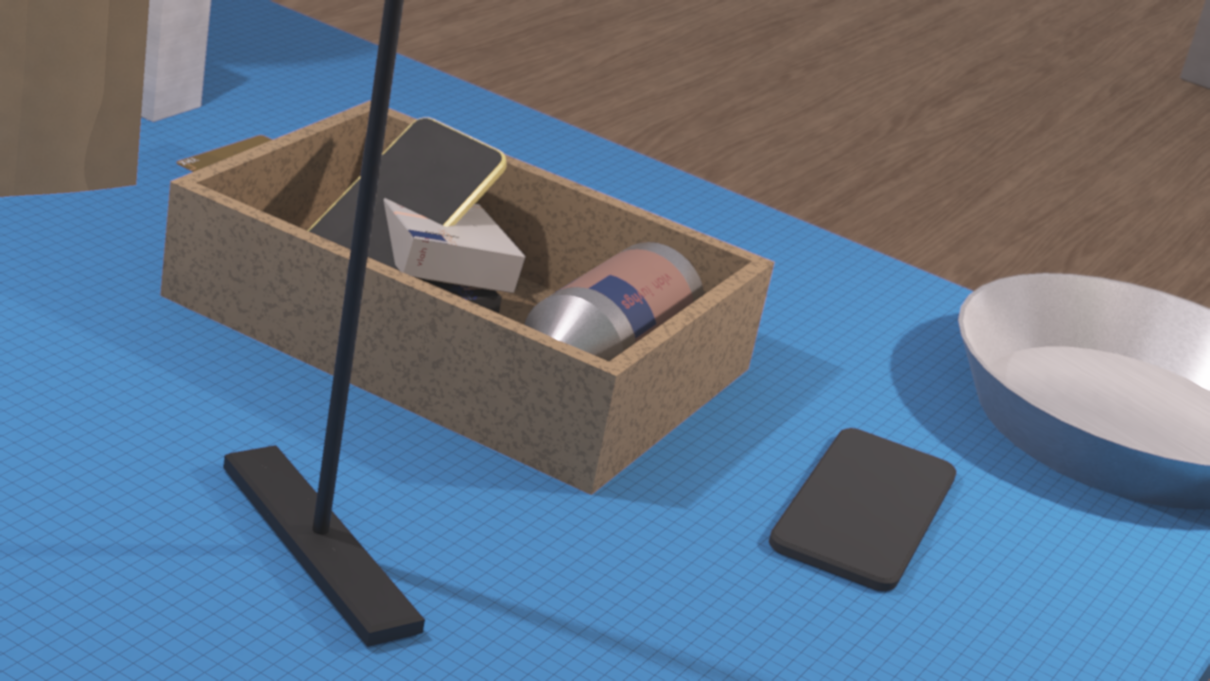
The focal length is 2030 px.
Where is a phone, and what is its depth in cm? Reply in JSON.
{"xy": [864, 509], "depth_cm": 112.2}
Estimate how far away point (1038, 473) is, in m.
1.211
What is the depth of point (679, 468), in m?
1.141
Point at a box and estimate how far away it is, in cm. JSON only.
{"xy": [454, 249], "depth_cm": 118.8}
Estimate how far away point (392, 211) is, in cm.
121.0
